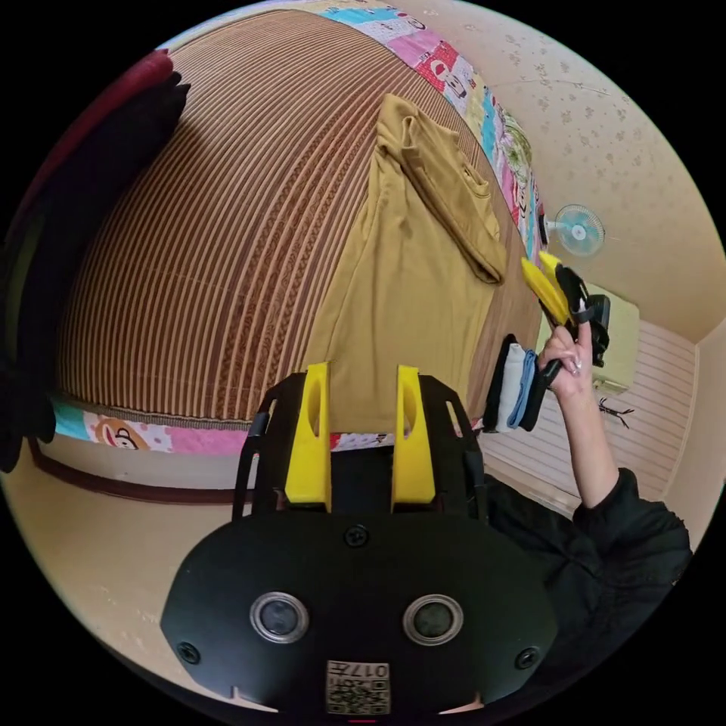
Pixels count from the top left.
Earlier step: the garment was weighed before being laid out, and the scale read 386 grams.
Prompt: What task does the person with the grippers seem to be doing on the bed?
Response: They seem to be folding clothes.

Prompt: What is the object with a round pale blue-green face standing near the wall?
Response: It is an electric fan.

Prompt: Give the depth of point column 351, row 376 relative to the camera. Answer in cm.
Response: 31 cm

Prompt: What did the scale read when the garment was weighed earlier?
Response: The scale read 386 grams.

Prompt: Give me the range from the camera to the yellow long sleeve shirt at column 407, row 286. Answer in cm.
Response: 33 cm

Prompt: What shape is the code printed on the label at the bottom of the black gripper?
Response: Roughly square

